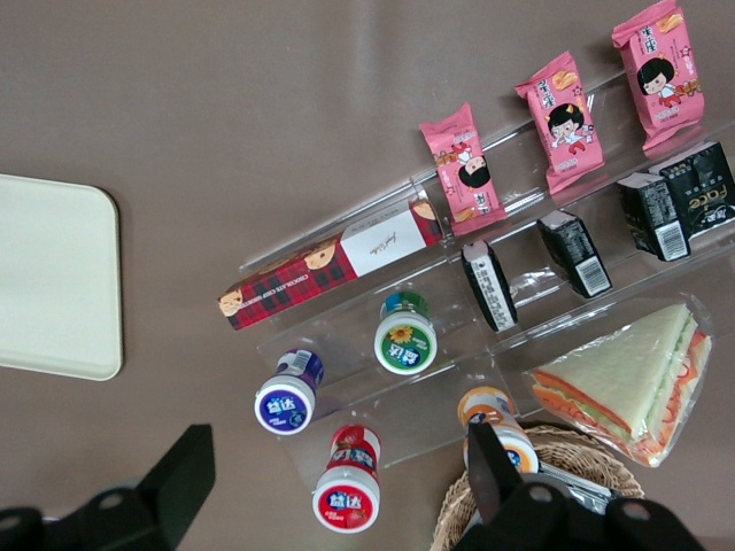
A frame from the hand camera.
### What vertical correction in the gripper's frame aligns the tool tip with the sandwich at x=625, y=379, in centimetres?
Move 4.6 cm down.

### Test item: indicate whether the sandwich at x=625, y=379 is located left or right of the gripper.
Hmm, right.

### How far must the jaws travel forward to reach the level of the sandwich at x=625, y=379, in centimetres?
About 17.0 cm, forward only.

